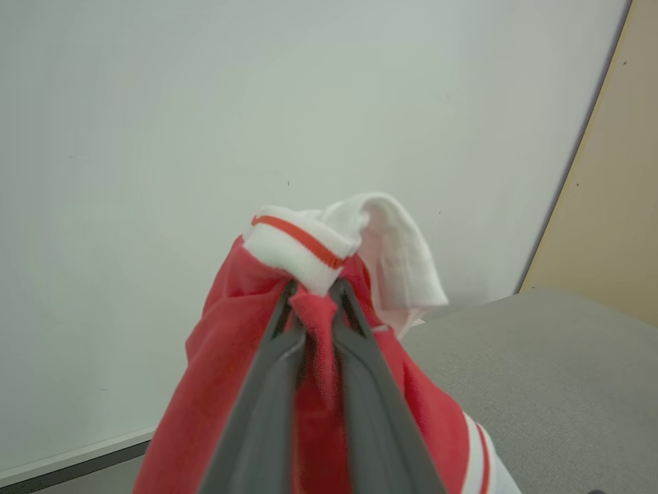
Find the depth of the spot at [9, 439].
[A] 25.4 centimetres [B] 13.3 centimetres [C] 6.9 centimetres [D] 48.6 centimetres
[D]
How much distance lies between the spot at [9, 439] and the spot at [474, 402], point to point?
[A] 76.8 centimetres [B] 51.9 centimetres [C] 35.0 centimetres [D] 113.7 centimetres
[A]
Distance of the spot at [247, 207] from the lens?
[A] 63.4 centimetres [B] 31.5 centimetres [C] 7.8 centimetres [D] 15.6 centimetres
[A]
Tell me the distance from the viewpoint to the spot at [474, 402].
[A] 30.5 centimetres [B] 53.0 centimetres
[B]
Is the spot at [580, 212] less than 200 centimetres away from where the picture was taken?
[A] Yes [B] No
[A]
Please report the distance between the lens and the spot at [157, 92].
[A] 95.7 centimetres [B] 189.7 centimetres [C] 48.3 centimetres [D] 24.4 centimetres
[C]
